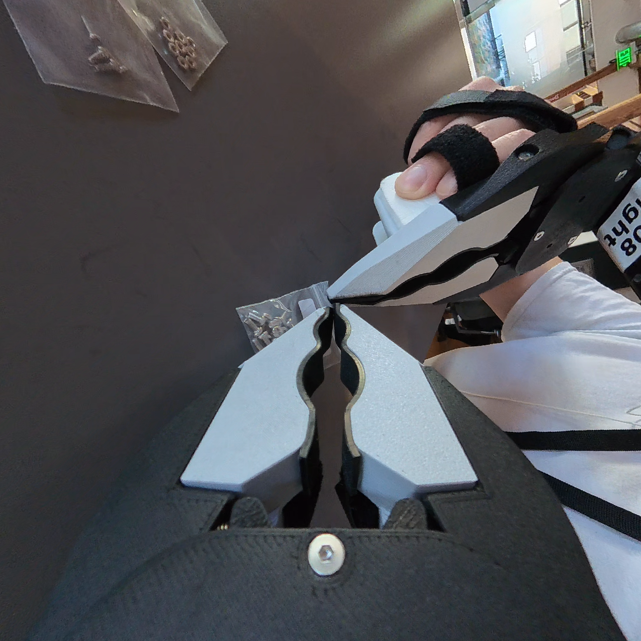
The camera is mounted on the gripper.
Input: What's the camera depth reading for the spot at x=415, y=440? Round it.
Output: That's 7 cm.
Input: Please compute the straight-line distance between the spot at x=415, y=440 and the spot at x=111, y=532. Round it.
Output: approx 6 cm
Input: Tell me which of the spot at x=33, y=4 and the spot at x=111, y=532 is more distant from the lens.
Output: The spot at x=33, y=4 lies farther out.
Input: Find the distance between the spot at x=205, y=59 and the camera. Round it.
Output: 14 cm.
Input: what is distance of the spot at x=229, y=130 to the camera
Round it.
Output: 14 cm from the camera.
